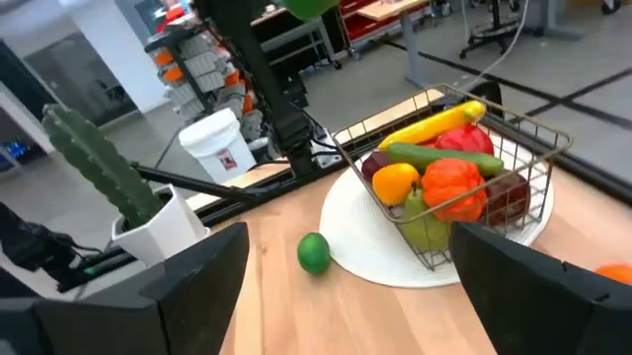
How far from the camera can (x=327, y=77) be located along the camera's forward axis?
416.2cm

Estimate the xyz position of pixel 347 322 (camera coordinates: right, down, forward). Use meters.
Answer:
(0.039, 0.184, 0.408)

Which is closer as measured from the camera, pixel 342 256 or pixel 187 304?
pixel 187 304

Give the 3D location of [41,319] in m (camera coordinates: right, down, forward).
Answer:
(-0.032, 0.016, 0.036)

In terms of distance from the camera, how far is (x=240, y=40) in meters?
0.551

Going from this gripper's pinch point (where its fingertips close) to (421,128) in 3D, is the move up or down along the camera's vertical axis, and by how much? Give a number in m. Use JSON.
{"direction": "up", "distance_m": 0.103}

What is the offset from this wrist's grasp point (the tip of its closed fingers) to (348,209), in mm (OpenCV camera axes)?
(46, 36, 469)

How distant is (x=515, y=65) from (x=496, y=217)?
269.5 centimetres

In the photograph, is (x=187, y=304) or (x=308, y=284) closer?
(x=187, y=304)

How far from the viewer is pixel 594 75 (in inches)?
79.38

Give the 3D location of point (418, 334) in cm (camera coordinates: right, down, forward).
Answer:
(11.6, 17.8, 36.2)

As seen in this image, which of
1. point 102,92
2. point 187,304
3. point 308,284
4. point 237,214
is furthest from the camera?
point 102,92

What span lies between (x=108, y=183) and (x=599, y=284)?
24.48 inches

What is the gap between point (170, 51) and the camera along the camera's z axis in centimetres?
229.2

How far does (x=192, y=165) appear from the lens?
3.372 meters

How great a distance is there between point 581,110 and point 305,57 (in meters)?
3.151

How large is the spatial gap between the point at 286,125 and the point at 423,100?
1.263 ft

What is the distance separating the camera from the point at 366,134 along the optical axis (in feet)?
2.458

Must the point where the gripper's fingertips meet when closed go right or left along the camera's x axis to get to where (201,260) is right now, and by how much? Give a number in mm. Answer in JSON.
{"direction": "left", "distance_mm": 38}

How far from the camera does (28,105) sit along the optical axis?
0.522 m

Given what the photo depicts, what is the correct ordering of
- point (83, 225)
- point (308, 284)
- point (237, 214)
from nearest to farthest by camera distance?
point (308, 284)
point (237, 214)
point (83, 225)

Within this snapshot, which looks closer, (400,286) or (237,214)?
(400,286)

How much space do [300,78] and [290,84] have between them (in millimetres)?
415

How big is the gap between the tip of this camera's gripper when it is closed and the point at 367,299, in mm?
349

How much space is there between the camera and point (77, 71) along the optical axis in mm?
4947

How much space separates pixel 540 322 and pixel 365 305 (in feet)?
1.225

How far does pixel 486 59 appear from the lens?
2787 mm
